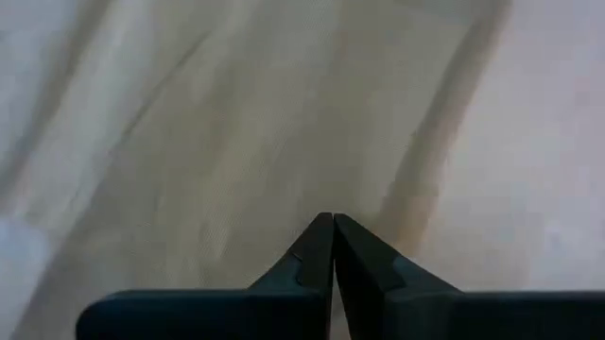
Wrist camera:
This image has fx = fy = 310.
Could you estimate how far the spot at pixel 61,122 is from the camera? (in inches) 4.2 inches
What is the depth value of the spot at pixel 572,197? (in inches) 4.8 inches
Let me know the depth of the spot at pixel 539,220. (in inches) 4.8 inches
